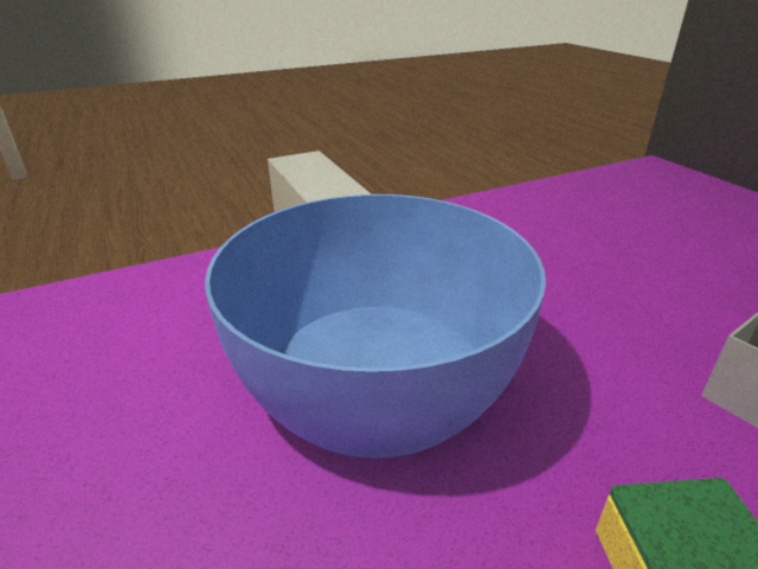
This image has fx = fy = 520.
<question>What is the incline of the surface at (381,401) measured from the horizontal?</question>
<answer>86°</answer>
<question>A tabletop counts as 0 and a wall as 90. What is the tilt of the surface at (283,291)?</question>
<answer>70°</answer>
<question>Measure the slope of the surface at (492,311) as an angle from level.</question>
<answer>70°</answer>
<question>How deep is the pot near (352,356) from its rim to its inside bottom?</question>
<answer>8.9 cm</answer>
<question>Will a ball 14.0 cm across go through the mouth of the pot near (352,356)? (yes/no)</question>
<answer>yes</answer>
